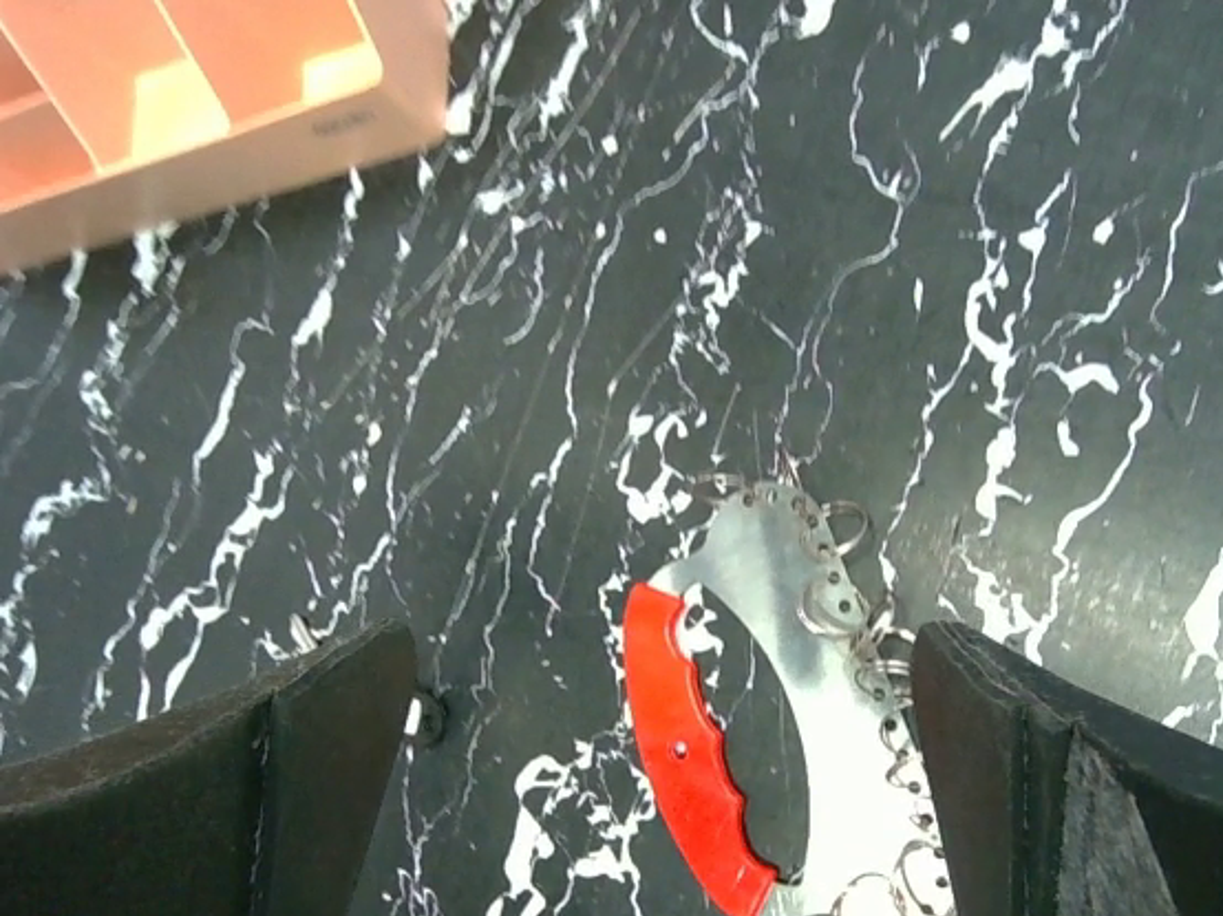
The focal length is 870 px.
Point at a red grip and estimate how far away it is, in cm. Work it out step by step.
Position in the image: (678, 738)
Endpoints: (645, 770), (722, 744)
Size in pixels = √((722 − 645)² + (770 − 744)²) = 81 px
Real size ≈ 2.9 cm
Depth = focal length × real size / size in pixels = 870 × 2.9 / 81 = 31.1 cm
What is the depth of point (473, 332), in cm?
35.5
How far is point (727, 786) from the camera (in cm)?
28.7
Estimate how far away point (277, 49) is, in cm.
38.7
